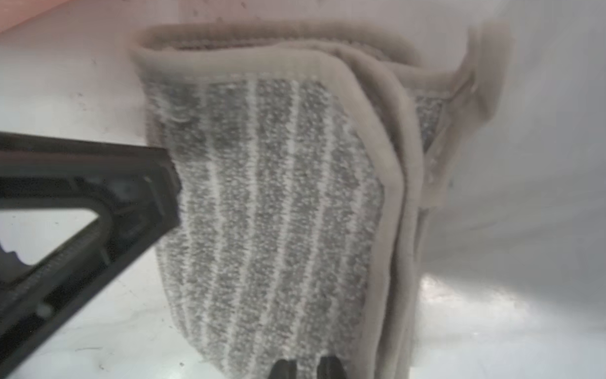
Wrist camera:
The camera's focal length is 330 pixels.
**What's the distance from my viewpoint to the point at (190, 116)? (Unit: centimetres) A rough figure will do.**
11 centimetres

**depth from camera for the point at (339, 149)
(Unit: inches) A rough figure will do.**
4 inches

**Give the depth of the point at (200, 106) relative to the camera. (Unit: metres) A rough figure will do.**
0.10 metres

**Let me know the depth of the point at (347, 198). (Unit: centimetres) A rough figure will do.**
10 centimetres

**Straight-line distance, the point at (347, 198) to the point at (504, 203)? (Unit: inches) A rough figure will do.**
2 inches

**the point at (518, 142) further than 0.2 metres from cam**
Nope

